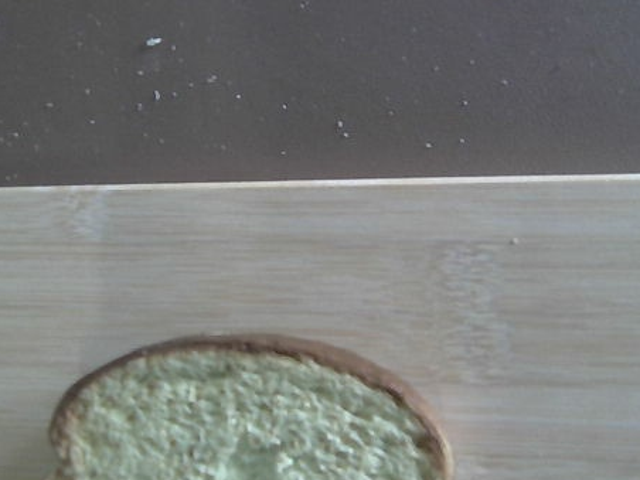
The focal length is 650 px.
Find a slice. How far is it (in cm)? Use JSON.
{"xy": [231, 445], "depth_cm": 16.4}
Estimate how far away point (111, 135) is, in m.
0.213
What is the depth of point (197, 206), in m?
0.189
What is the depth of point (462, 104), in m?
0.197
